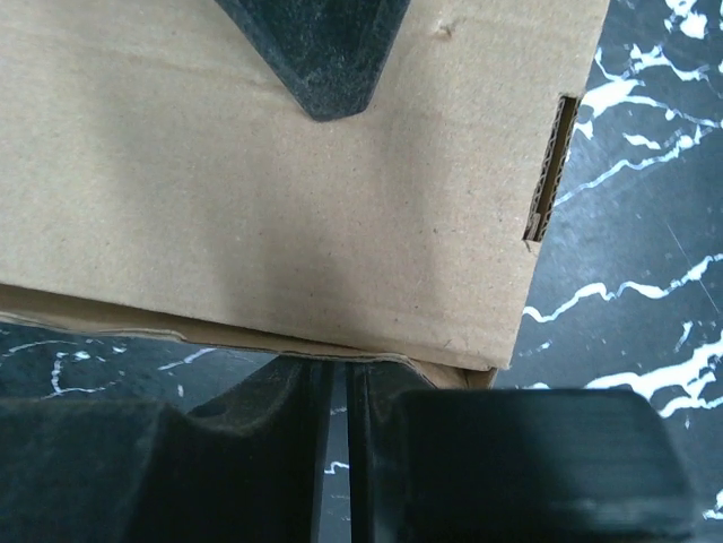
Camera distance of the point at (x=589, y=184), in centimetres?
14.4 centimetres.

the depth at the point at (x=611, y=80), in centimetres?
13.7 centimetres.

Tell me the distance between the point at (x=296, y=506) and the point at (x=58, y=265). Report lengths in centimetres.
7.3 centimetres.

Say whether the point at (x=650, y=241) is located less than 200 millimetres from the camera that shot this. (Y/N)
Y.

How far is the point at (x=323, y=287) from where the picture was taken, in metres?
0.096 metres.

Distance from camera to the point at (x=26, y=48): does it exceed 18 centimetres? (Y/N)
N.

